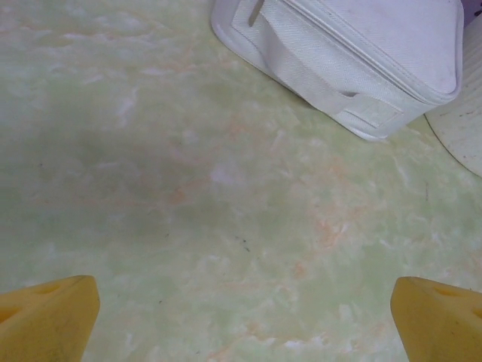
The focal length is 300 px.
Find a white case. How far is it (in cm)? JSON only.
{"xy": [373, 63], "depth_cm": 26.3}
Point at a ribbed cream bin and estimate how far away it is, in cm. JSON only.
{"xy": [456, 122], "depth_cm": 37.9}
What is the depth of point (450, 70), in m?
0.290
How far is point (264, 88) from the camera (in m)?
0.319
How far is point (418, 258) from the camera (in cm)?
31.3
